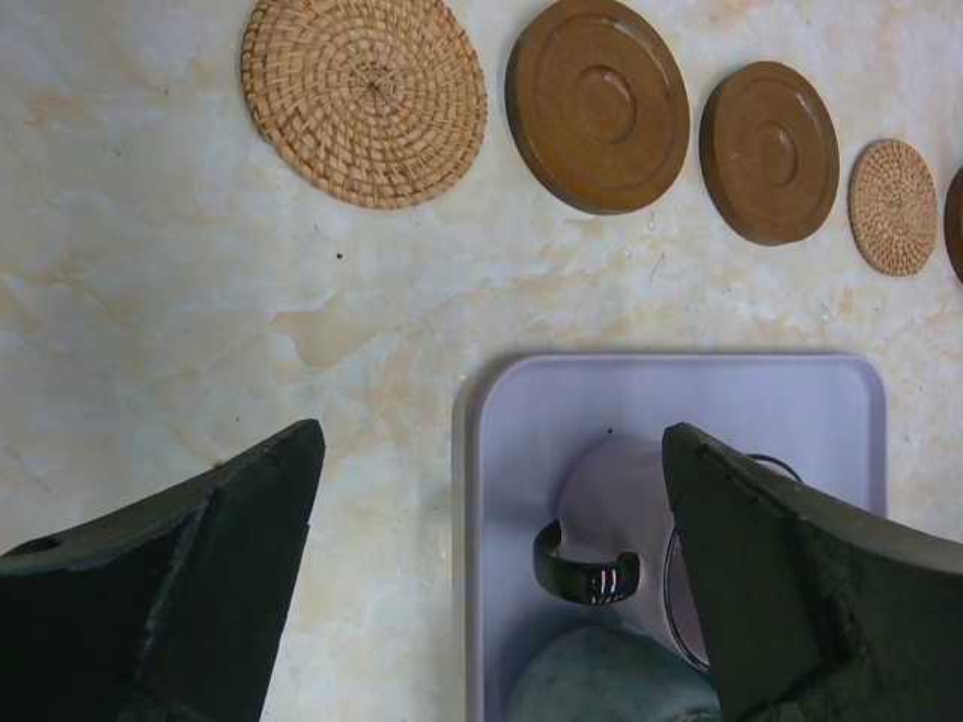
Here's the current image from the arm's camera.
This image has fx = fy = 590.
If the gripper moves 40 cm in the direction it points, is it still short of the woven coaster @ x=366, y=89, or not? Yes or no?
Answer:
no
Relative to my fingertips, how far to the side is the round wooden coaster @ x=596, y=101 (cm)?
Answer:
right by 5.2 cm
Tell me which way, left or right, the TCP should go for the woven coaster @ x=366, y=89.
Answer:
left
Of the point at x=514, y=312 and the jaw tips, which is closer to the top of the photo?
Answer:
the point at x=514, y=312
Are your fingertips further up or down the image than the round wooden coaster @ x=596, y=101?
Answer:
down
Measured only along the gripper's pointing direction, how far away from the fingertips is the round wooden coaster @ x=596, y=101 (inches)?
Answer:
8.4 in
